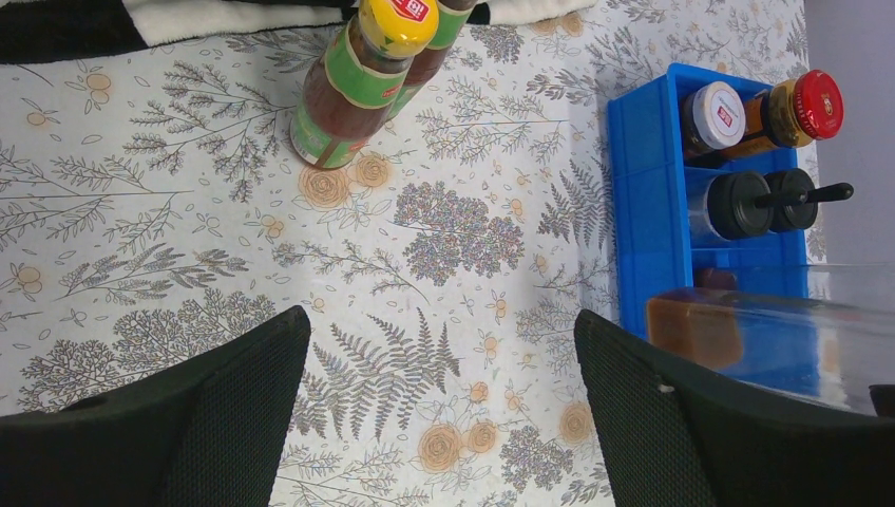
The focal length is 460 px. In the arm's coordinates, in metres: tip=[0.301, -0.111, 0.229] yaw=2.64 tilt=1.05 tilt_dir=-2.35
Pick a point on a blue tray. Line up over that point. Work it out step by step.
Blue tray: at (660, 259)
Going straight down, the gripper lands at: (319, 310)
Offset right in the picture ≈ 0.302 m
Offset up in the picture ≈ 0.050 m
Picture right, in the arm's axes = (cos(yaw), sin(yaw)) = (cos(2.64), sin(2.64)) = (-0.877, 0.481)
Picture up, in the arm's axes = (-sin(yaw), cos(yaw)) = (-0.481, -0.877)
Move = offset right × picture right + offset up × picture up = 0.302 × (-0.877, 0.481) + 0.050 × (-0.481, -0.877) = (-0.289, 0.101) m
New position = tip + move = (0.301, -0.111) + (-0.289, 0.101) = (0.012, -0.010) m
Length of the move = √((-0.289)² + 0.101²) = 0.306 m
Lined up before moving (within 0.02 m)? 0.306 ≥ 0.02, so no
